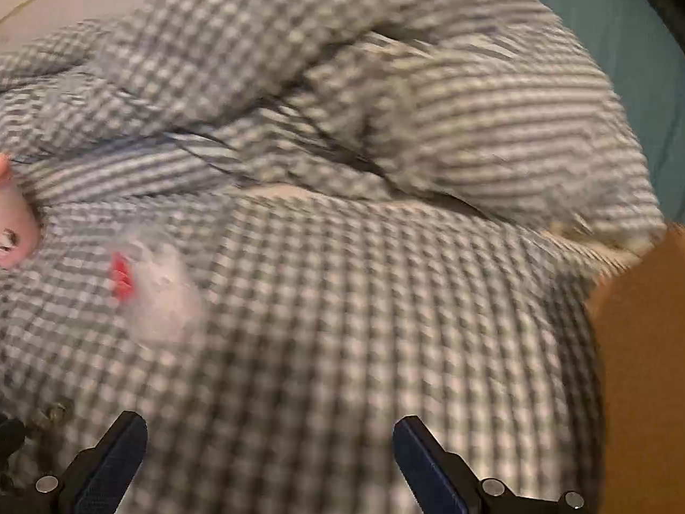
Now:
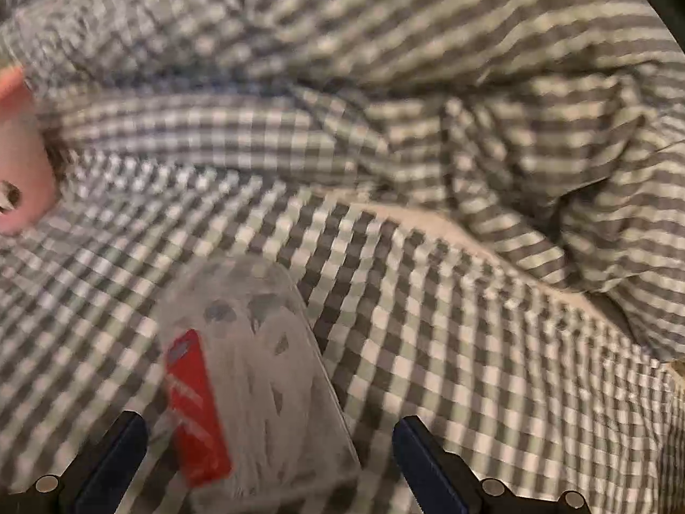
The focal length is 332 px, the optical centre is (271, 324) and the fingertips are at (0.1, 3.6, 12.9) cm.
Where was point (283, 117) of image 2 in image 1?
[169, 154]
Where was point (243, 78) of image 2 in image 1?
[144, 136]
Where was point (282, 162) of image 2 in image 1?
[176, 182]
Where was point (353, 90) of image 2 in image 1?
[204, 126]
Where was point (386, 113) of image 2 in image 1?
[226, 132]
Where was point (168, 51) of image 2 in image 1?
[95, 131]
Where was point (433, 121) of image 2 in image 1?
[258, 127]
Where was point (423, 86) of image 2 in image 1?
[245, 108]
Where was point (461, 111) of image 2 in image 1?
[274, 113]
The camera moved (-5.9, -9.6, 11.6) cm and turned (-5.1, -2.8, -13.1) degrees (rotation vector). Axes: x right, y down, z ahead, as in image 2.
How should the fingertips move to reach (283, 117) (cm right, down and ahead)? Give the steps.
Match in image 1: (169, 154)
Lens distortion: too large to triangulate
Estimated depth ≈ 20.0 cm
Right of the camera ≈ 0.8 cm
Down from the camera ≈ -14.6 cm
From the fingertips = (right, down, depth) − fingertips = (0.8, -14.6, 20.0) − (0.1, 3.6, 12.9) = (0.7, -18.2, 7.1) cm
Between the fingers? no
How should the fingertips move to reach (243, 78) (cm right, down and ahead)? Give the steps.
Match in image 1: (144, 136)
Lens distortion: too large to triangulate
Estimated depth ≈ 18.2 cm
Right of the camera ≈ -1.9 cm
Down from the camera ≈ -17.0 cm
From the fingertips = (right, down, depth) − fingertips = (-1.9, -17.0, 18.2) − (0.1, 3.6, 12.9) = (-2.0, -20.6, 5.3) cm
Between the fingers? no
